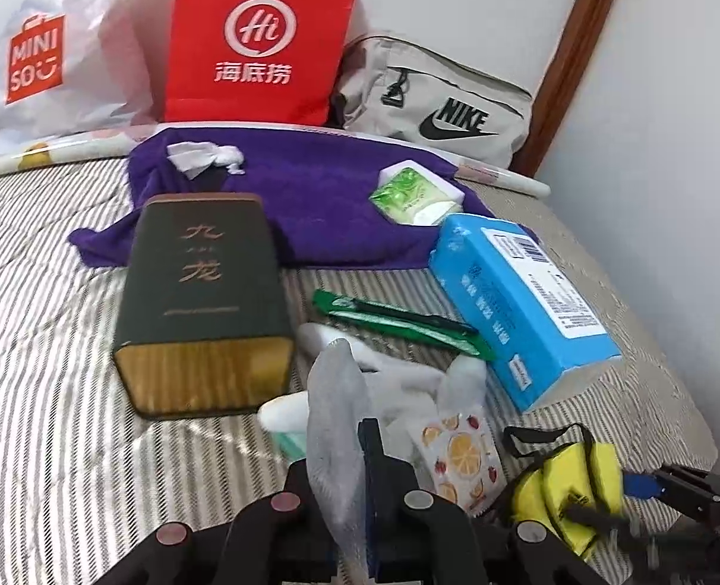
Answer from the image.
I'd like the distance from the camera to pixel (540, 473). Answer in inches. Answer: 7.0
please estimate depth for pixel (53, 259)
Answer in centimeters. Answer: 21.3
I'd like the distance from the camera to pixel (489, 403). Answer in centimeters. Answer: 22.5
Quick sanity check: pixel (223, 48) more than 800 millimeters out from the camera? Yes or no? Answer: no
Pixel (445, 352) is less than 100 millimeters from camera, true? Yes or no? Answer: no
